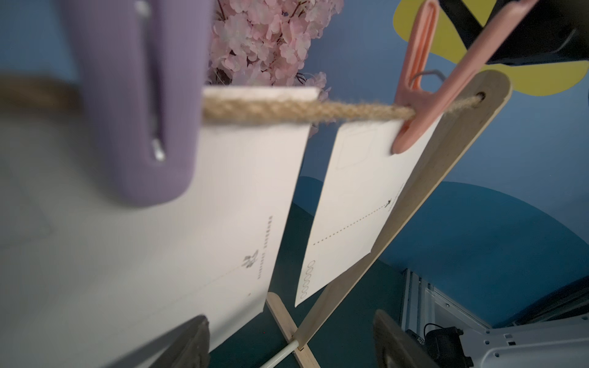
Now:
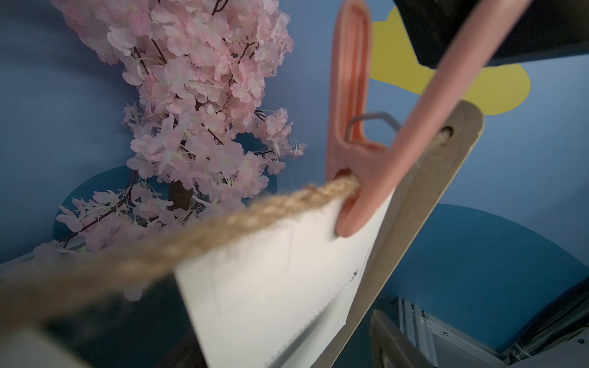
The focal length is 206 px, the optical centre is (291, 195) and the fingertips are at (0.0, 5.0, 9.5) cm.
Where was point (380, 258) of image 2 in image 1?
[408, 198]
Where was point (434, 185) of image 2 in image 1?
[462, 140]
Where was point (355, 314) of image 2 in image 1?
[378, 245]
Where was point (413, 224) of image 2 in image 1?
[439, 172]
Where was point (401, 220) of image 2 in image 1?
[430, 168]
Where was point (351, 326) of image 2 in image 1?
[371, 259]
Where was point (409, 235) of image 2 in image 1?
[433, 182]
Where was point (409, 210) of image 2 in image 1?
[437, 160]
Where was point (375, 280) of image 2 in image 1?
[398, 218]
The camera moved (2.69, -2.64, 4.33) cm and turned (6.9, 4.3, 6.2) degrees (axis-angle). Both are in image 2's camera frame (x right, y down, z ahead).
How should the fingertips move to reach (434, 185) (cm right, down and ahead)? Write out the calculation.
Same point in image 1: (462, 140)
Lens distortion: small, but non-square pixels can throw off triangulation
Estimated depth ≈ 12.1 cm
Right of the camera = (x - centre x) × depth / focal length = (434 - 291) × 12.1 / 206 = 8.4 cm
Down from the camera = (y - centre y) × depth / focal length = (185 - 195) × 12.1 / 206 = -0.6 cm
Offset = (right, down, depth) - fingertips = (8.4, -0.6, 12.1) - (0.0, 5.0, 9.5) = (8.4, -5.6, 2.6) cm
If I closed now, would that point be between the fingertips? no
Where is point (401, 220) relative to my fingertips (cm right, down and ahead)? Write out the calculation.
Same point in image 1: (430, 168)
Lens distortion: small, but non-square pixels can throw off triangulation
Estimated depth ≈ 13.9 cm
Right of the camera ≈ 7.4 cm
Down from the camera ≈ 1.5 cm
Offset = (right, down, depth) - fingertips = (7.4, 1.5, 13.9) - (0.0, 5.0, 9.5) = (7.4, -3.5, 4.4) cm
If I closed now, would that point be between the fingertips? no
